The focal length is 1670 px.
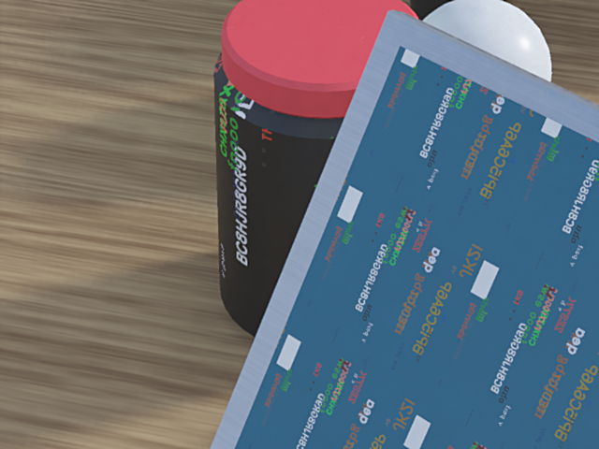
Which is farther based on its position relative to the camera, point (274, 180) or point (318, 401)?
point (274, 180)

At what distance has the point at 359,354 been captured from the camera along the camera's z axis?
0.521m

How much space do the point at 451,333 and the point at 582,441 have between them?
52 millimetres

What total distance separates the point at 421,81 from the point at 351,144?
32 mm

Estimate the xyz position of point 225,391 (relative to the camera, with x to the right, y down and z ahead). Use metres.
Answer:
(-0.029, 0.065, 0.643)

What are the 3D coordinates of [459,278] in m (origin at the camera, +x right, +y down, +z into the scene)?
(0.048, 0.016, 0.502)

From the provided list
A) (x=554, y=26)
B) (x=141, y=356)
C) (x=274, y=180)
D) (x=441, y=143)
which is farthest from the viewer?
(x=554, y=26)

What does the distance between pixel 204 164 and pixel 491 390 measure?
286 millimetres

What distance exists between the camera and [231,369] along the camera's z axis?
25.69 inches

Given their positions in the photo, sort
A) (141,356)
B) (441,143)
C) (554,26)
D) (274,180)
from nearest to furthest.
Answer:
1. (441,143)
2. (274,180)
3. (141,356)
4. (554,26)

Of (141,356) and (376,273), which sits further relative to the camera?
(141,356)

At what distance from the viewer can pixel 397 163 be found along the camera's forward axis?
51.5 cm

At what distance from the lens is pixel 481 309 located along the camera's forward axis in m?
0.498

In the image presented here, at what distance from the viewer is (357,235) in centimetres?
52.2

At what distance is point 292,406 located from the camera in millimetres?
535

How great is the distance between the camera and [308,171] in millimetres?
593

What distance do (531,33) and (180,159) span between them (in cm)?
16.7

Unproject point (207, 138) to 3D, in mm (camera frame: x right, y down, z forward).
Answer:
(-42, -39, 766)

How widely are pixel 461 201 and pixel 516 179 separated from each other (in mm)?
19

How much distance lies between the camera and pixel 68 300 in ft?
2.237

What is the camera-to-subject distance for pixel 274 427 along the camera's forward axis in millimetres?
539
